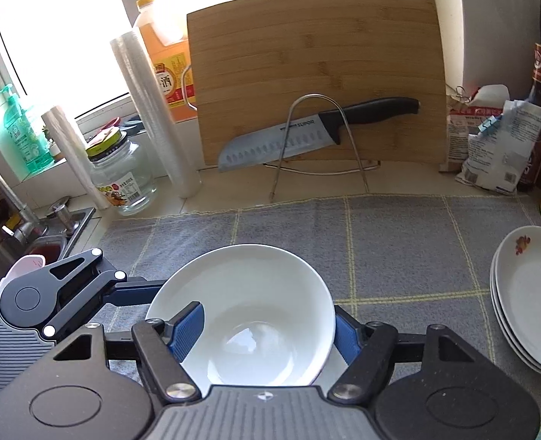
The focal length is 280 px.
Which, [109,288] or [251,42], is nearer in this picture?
[109,288]

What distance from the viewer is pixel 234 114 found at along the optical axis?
0.378 meters

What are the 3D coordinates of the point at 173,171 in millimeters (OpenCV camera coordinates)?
(-158, -82, 437)

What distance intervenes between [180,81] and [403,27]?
0.344 m

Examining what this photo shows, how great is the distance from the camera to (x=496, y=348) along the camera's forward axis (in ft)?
0.625

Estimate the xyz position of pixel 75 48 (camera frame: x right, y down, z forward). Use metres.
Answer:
(-0.474, -0.442, 0.476)

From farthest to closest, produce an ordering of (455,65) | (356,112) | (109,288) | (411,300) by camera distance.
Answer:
(455,65) > (356,112) > (411,300) > (109,288)

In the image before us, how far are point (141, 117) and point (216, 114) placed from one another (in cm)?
11.4

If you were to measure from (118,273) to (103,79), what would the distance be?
628 millimetres

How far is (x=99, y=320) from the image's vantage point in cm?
31.5

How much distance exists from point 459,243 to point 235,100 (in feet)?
1.145

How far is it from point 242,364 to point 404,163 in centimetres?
40.1

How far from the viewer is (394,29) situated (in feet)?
0.896

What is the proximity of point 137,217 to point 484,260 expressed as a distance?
1.755ft

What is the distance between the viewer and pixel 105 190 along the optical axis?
16.91 inches

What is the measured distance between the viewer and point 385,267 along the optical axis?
29.3 cm

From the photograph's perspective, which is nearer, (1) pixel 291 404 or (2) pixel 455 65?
(1) pixel 291 404

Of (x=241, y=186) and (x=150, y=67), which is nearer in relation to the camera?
(x=150, y=67)

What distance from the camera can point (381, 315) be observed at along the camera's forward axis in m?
0.255

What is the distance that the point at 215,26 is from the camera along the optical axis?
1.078 feet

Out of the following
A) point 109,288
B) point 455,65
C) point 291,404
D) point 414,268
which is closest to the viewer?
point 291,404

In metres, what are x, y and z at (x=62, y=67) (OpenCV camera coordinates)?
(-0.536, -0.416, 0.508)

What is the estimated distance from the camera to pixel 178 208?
0.456 metres
